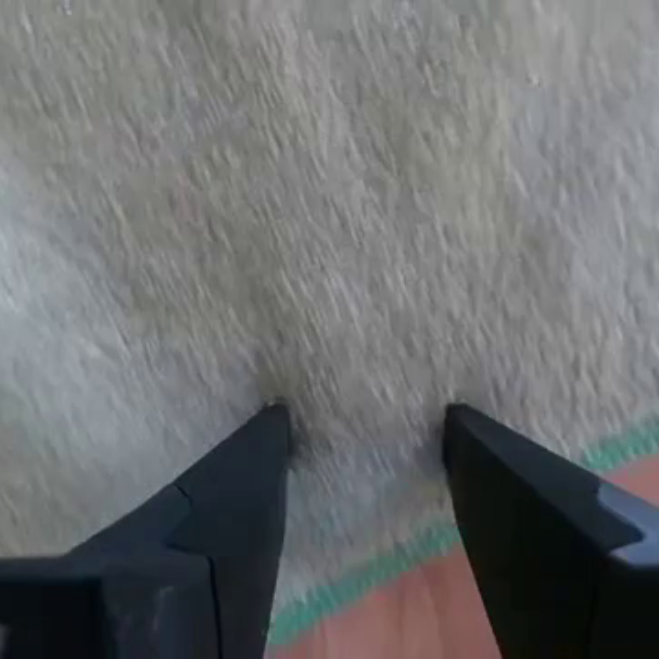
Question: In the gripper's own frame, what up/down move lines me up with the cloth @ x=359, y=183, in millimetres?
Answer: up: 44

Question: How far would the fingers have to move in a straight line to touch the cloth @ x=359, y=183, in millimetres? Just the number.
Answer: 44

